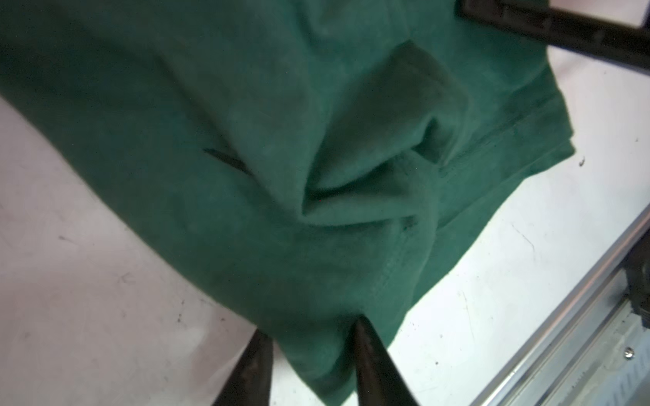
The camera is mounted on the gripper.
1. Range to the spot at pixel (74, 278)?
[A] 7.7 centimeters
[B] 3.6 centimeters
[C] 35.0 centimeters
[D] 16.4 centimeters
[A]
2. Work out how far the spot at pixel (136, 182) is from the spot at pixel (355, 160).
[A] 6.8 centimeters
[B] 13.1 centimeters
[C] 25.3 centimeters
[A]
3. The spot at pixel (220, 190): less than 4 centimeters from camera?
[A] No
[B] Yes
[A]
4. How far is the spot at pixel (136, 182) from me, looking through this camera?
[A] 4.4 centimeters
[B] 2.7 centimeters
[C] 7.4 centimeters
[C]
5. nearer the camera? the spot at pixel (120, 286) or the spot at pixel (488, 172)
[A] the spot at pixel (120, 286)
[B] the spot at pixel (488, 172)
[A]
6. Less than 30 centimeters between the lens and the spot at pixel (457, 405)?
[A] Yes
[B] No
[A]
